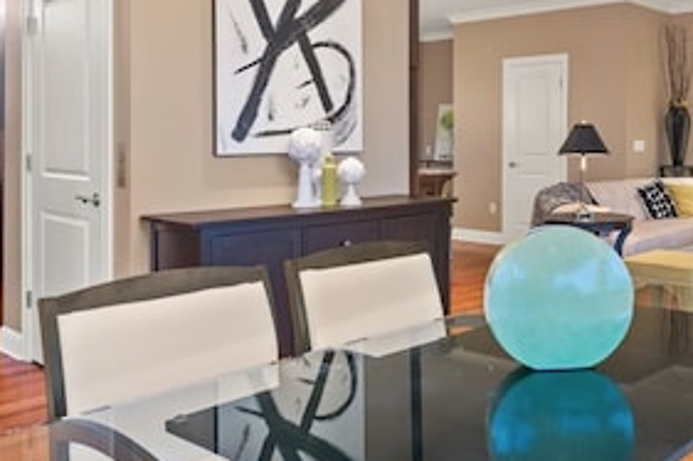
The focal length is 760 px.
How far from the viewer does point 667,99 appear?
7.33m

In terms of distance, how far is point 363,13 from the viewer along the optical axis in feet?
13.4

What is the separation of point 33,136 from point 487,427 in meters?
3.46

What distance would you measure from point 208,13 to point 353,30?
809 millimetres

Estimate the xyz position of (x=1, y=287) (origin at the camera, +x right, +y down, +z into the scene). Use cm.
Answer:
(-184, 27, 469)

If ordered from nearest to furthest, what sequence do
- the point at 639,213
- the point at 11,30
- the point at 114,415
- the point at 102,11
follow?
the point at 114,415 < the point at 102,11 < the point at 11,30 < the point at 639,213

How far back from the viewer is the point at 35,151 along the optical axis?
13.7 ft

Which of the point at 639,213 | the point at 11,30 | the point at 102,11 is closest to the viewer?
the point at 102,11

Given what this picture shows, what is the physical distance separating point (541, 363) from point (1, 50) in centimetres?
395

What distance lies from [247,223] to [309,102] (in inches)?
36.3

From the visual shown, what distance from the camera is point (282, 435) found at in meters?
1.49

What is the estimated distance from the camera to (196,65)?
3.53 m

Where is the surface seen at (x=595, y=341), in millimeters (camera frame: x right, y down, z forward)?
(517, 230, 1567)

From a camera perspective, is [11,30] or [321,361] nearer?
[321,361]

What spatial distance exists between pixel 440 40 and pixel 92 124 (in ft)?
20.8

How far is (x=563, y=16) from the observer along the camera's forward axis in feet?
23.8

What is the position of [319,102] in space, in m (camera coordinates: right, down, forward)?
(-0.13, -0.66, 3.93)

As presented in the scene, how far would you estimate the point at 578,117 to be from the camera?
727 centimetres

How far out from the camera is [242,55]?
11.9 ft

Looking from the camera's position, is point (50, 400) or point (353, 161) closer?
point (50, 400)

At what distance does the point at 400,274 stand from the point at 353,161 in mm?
1479

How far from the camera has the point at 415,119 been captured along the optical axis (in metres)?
4.52
